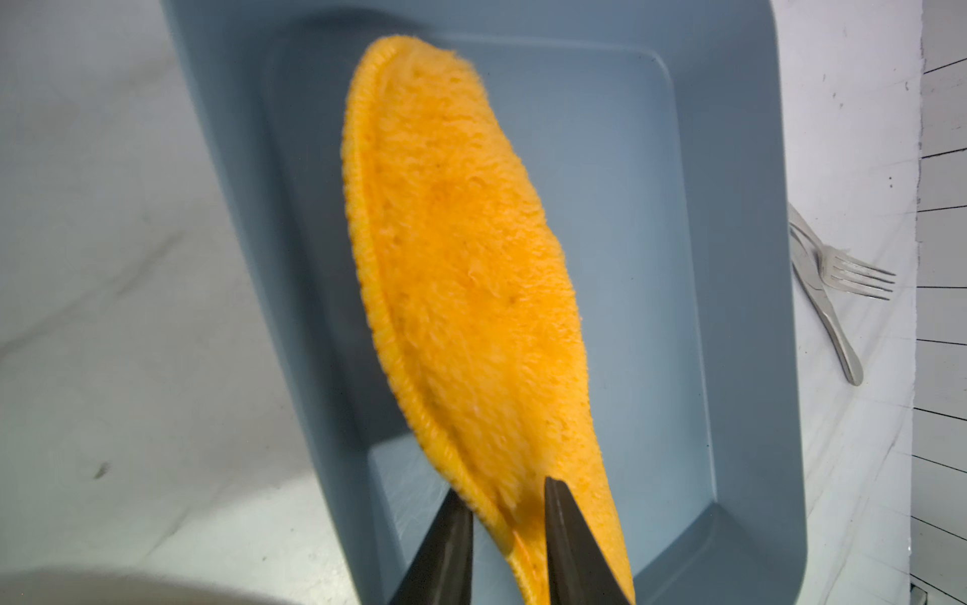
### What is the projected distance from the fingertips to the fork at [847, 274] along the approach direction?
Close to 18.7 centimeters.

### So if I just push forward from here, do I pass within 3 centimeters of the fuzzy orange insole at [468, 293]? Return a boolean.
False

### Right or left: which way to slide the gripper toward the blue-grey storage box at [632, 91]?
I'm going with right.

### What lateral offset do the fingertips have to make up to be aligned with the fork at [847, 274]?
For the fork at [847, 274]: 27.9 centimeters right.

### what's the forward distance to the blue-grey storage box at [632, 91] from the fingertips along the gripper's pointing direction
10.9 centimeters more.

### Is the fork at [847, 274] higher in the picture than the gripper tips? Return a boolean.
True.

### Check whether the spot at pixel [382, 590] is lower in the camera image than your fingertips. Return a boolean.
True.

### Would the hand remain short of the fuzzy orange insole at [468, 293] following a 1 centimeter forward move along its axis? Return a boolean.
True

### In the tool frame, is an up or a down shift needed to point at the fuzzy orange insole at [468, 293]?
Shift up.

